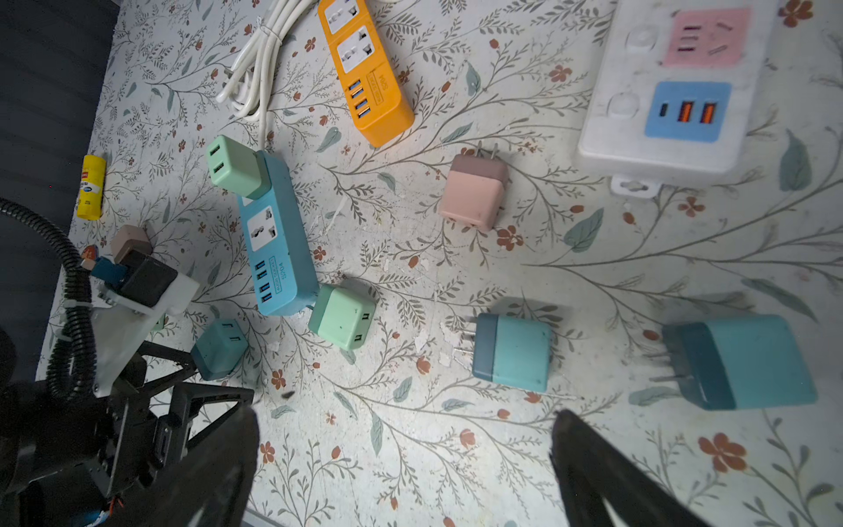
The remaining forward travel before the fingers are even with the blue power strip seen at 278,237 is 20 centimeters.
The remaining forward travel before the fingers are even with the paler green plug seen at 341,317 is 14 centimeters.
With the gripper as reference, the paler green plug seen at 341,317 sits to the left.
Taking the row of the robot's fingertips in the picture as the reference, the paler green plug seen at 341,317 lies above it.
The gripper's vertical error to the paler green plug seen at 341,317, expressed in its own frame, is 6 centimeters down.
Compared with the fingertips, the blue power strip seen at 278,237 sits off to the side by 12 centimeters left.
